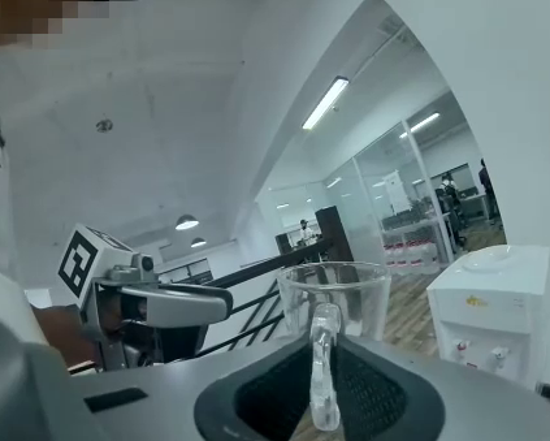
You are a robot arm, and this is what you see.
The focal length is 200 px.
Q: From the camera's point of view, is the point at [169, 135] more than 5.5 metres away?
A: No
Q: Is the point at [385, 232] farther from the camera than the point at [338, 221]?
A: Yes
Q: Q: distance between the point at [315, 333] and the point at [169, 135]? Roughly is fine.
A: Measured point to point, the point at [315, 333] and the point at [169, 135] are 4.1 metres apart.
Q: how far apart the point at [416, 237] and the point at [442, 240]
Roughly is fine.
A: Going straight from the point at [416, 237] to the point at [442, 240] covers 0.5 metres.
